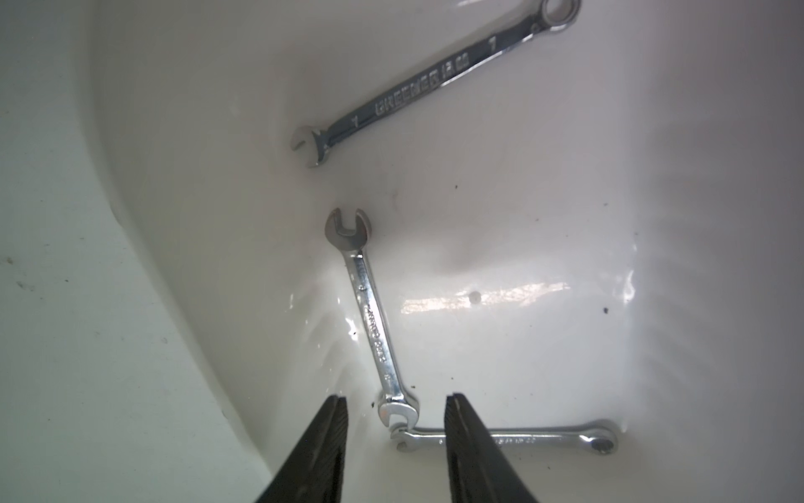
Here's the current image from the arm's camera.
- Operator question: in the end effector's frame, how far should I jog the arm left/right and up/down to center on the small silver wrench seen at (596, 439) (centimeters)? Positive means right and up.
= [10.5, -6.5]
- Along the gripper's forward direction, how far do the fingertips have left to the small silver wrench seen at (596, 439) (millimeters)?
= 28
